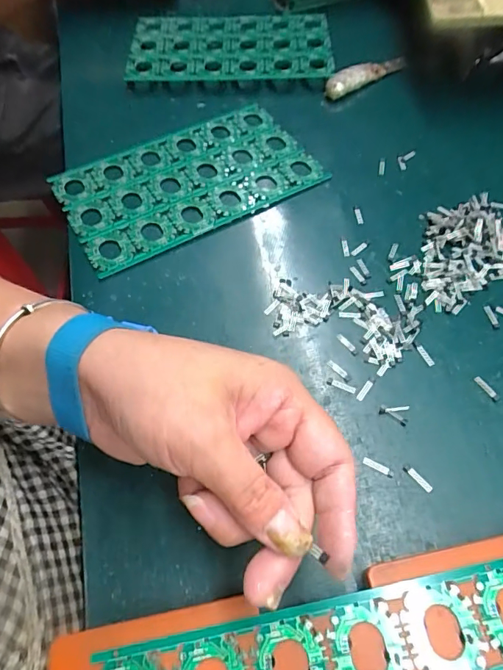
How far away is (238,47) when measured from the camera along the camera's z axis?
49.3 centimetres

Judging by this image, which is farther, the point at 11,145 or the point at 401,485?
the point at 11,145

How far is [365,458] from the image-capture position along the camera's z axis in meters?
0.255

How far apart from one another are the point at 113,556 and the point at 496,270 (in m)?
0.307

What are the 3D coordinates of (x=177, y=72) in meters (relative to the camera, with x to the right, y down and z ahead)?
(-0.076, -0.271, 0.466)

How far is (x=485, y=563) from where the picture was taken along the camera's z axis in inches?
8.30

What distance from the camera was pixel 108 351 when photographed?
0.615ft

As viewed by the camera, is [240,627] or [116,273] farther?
[116,273]

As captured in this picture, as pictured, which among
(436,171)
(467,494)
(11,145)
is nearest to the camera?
(467,494)

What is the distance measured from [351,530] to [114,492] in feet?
0.444

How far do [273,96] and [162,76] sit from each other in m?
0.114

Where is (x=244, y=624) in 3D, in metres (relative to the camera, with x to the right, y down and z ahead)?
(-0.003, 0.130, 0.201)

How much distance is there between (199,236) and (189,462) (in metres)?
0.220

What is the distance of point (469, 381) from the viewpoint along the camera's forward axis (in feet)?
0.915

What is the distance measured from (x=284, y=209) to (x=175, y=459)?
0.827 ft

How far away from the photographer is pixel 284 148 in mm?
405

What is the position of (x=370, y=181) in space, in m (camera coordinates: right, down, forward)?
(0.102, -0.132, 0.386)

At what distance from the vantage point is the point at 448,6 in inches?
15.55

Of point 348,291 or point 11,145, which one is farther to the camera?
point 11,145

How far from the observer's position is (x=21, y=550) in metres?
0.265

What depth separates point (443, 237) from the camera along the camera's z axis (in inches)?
13.33

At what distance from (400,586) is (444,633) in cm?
2.4

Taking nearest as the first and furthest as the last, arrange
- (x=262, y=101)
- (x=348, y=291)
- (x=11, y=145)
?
(x=348, y=291)
(x=262, y=101)
(x=11, y=145)
